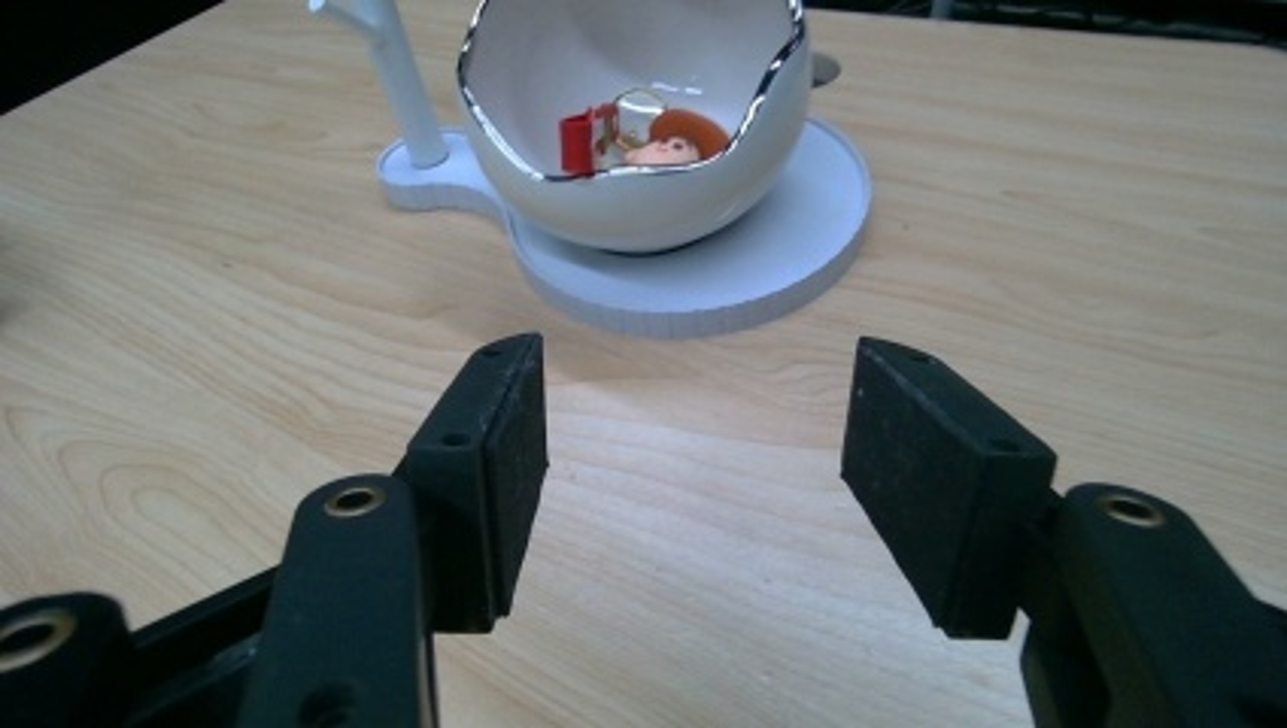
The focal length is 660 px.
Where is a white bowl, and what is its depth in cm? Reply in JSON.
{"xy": [556, 53], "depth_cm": 30.1}
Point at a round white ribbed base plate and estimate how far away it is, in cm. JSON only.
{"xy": [702, 289], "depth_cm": 26.3}
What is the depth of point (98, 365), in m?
0.30
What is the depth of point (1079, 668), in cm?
6.4
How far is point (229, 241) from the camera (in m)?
0.35
